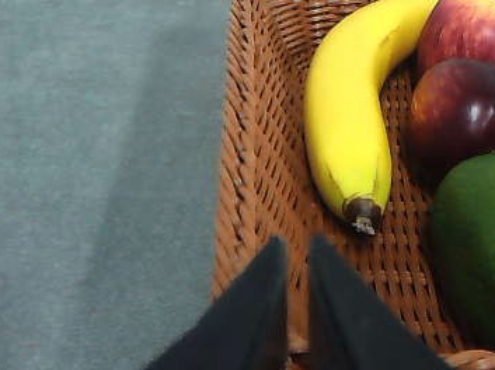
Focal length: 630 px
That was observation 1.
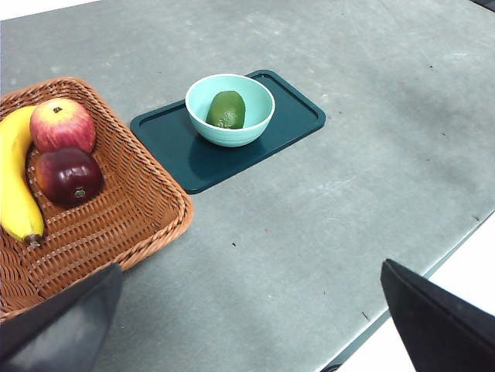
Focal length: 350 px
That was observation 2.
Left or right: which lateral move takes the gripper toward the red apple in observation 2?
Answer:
Left
